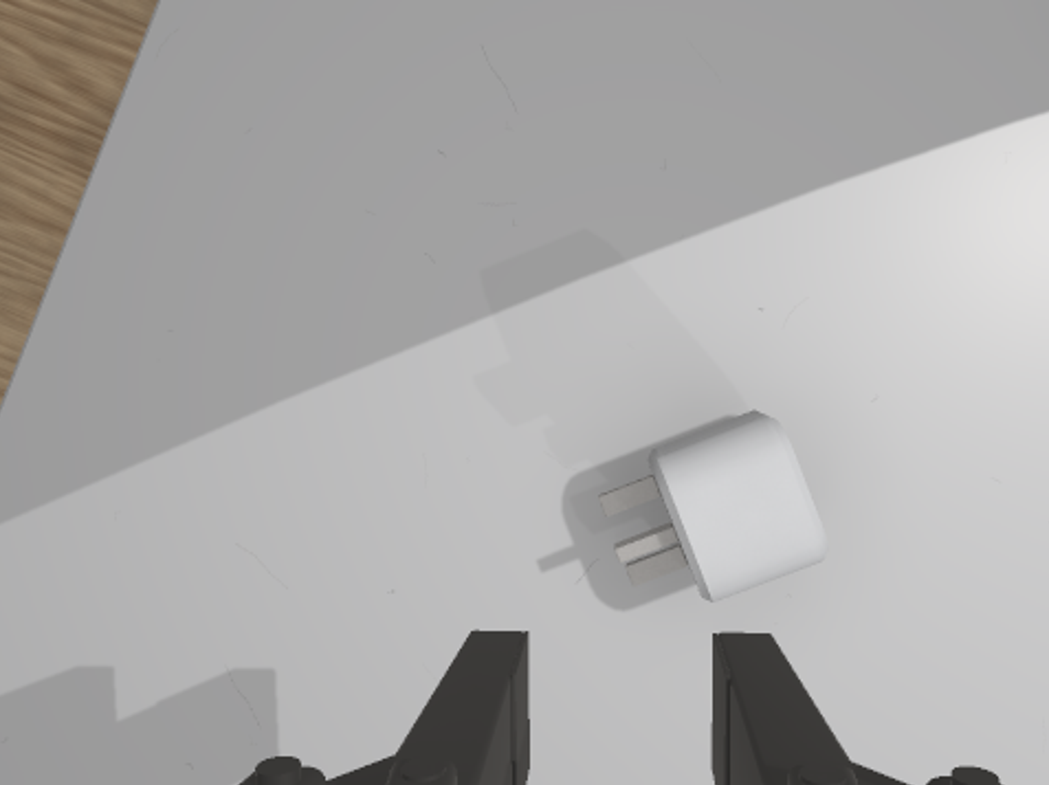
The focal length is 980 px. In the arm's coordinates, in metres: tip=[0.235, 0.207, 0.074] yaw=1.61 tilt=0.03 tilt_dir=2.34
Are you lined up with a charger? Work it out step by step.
Charger: pixel (724, 509)
Spot straight below the gripper: (608, 528)
Error right in the image ~ 0.031 m
Error up in the image ~ 0.013 m
Image right, in the arm's axes = (cos(yaw), sin(yaw)) = (cos(1.61), sin(1.61)) = (-0.039, 0.999)
Image up, in the arm's axes = (-sin(yaw), cos(yaw)) = (-0.999, -0.039)
Move = error right * image right + error up * image up = 0.031 * (-0.039, 0.999) + 0.013 * (-0.999, -0.039) = (-0.014, 0.030) m
Target = tip + move = (0.235, 0.207) + (-0.014, 0.030) = (0.221, 0.237) m
Distance to move = sqrt((-0.014)**2 + 0.030**2) = 0.033 m
Lined up (within 0.02 m)? 0.033 >= 0.02, so no
